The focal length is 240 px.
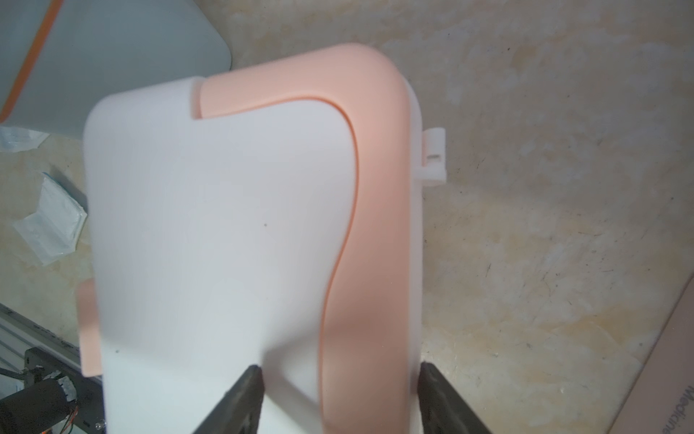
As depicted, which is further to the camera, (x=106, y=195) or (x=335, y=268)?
(x=106, y=195)

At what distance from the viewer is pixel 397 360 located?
72 mm

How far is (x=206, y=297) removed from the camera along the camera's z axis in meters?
0.090

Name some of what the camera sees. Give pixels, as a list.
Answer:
- peach band (372, 233)

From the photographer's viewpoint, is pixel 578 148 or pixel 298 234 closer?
pixel 298 234

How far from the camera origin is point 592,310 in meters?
0.178

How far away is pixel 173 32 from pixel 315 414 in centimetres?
26.7

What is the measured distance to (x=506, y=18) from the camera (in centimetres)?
17.5

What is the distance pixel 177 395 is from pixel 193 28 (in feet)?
0.828

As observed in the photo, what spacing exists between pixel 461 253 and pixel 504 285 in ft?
0.128

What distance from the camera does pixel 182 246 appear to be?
3.61 inches

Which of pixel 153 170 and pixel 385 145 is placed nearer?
pixel 385 145

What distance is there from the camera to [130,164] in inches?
3.74

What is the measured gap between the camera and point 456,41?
18.5 centimetres

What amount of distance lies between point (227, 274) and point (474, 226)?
182 mm

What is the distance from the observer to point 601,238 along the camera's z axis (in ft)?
0.564

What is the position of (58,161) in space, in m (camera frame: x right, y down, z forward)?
(-0.383, -0.083, 0.326)

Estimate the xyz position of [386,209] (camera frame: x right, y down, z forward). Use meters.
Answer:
(0.013, -0.005, 0.070)
